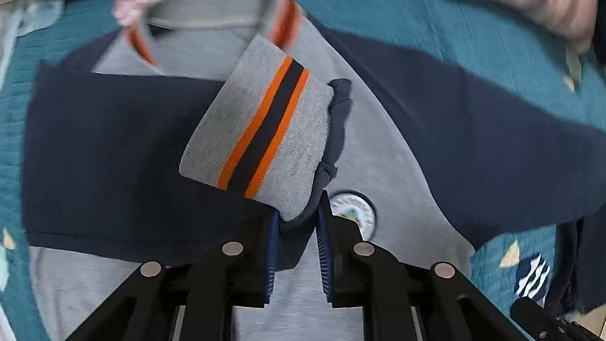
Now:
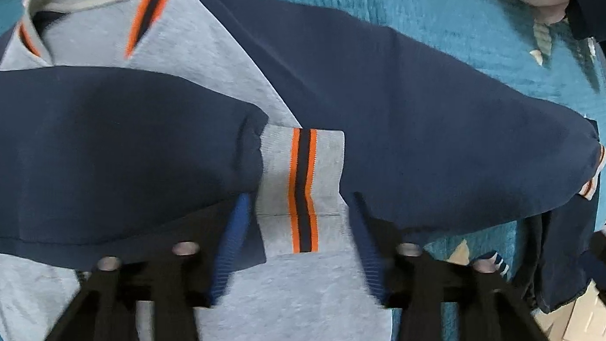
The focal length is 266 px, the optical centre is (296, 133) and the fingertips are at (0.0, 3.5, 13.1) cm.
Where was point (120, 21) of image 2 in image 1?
[236, 43]
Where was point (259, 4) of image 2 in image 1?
[364, 43]
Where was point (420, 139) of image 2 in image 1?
[481, 157]
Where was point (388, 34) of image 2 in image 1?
[457, 69]
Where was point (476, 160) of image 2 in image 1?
[523, 171]
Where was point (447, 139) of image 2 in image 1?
[501, 153]
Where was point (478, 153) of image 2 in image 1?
[524, 166]
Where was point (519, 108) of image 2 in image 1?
[555, 128]
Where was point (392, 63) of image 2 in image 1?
[461, 92]
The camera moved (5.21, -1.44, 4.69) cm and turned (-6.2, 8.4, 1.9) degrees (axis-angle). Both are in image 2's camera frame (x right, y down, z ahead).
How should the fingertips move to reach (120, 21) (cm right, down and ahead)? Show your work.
Same point in image 1: (236, 43)
Lens distortion: too large to triangulate
Depth by eye ~ 15.5 cm
Right of the camera ~ -13.3 cm
Down from the camera ~ -8.4 cm
From the fingertips = (right, down, depth) - fingertips = (-13.3, -8.4, 15.5) - (0.0, 3.5, 13.1) = (-13.3, -11.9, 2.4) cm
Between the fingers? no
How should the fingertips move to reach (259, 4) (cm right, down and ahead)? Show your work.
Same point in image 1: (364, 43)
Lens distortion: too large to triangulate
Depth by eye ~ 17.8 cm
Right of the camera ~ -2.7 cm
Down from the camera ~ -9.5 cm
From the fingertips = (right, down, depth) - fingertips = (-2.7, -9.5, 17.8) - (0.0, 3.5, 13.1) = (-2.7, -13.0, 4.7) cm
Between the fingers? no
